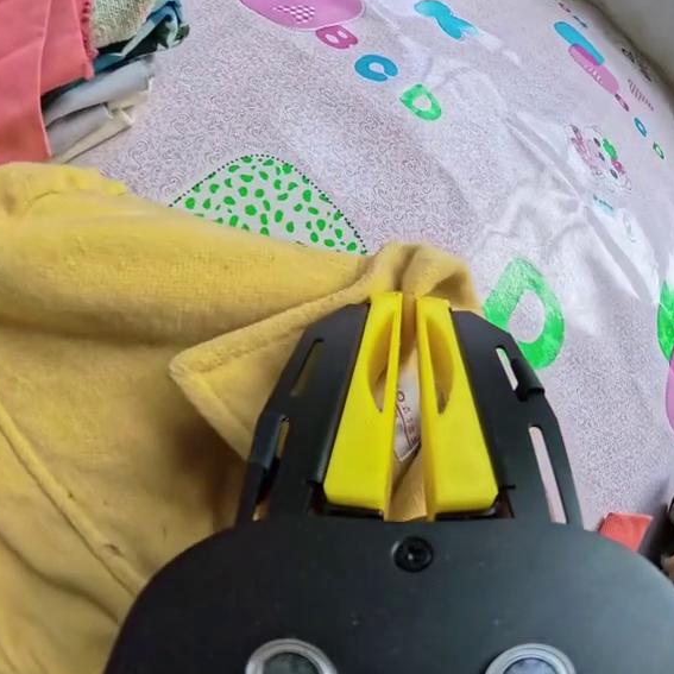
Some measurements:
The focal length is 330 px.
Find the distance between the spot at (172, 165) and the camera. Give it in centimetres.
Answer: 22.3 cm
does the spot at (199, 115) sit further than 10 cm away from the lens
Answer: Yes
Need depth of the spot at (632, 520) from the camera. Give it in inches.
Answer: 9.0 in
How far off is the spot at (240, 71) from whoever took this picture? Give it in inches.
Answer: 9.6 in
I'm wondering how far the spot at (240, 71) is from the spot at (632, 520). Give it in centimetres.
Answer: 59.4 cm
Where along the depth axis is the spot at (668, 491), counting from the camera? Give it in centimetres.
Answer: 27.0 cm
